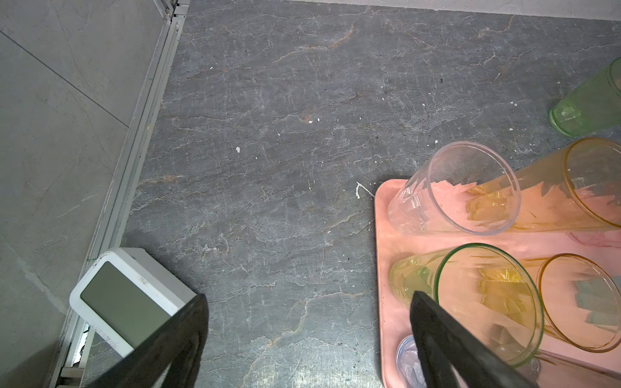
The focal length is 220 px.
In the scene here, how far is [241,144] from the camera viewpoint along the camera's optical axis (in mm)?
362

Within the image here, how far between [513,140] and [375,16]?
340mm

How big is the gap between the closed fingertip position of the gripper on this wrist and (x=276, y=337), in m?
0.238

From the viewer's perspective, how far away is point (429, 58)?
1.378ft

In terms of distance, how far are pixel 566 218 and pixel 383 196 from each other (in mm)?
185

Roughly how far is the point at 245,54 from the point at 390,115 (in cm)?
29.3

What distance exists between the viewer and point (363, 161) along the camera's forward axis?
0.356 metres

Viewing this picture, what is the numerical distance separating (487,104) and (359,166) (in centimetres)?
26.5

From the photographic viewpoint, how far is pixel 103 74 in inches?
14.36

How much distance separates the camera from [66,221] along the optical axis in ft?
1.057

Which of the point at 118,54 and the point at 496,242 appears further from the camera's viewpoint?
the point at 118,54

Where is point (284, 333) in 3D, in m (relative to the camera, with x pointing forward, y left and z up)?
(0.285, 0.034, -0.183)

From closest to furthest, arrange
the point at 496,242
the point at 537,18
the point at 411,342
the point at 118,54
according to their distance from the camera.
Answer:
1. the point at 411,342
2. the point at 496,242
3. the point at 118,54
4. the point at 537,18

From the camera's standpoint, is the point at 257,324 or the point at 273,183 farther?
the point at 273,183

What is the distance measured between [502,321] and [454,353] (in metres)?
0.190

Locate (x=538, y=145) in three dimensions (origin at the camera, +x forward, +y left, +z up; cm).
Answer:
(37.0, -38.8, 6.2)

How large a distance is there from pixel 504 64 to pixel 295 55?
40.3 cm

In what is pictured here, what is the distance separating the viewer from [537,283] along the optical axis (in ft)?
0.706

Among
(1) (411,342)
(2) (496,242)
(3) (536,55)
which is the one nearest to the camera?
(1) (411,342)

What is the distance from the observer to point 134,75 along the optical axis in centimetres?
42.7

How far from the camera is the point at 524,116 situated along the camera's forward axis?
38.6 centimetres

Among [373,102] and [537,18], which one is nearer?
[373,102]

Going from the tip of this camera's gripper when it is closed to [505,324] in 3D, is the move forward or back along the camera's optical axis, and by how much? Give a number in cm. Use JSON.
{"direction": "forward", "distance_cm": 9.6}

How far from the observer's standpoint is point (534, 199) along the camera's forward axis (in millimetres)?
232

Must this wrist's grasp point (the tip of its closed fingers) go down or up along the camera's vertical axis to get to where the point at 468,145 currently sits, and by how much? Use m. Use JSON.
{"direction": "up", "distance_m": 0.086}

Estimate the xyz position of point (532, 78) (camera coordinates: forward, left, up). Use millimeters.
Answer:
(411, -420, 187)

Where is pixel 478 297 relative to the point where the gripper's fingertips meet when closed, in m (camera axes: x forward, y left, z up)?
(0.130, -0.174, -0.058)
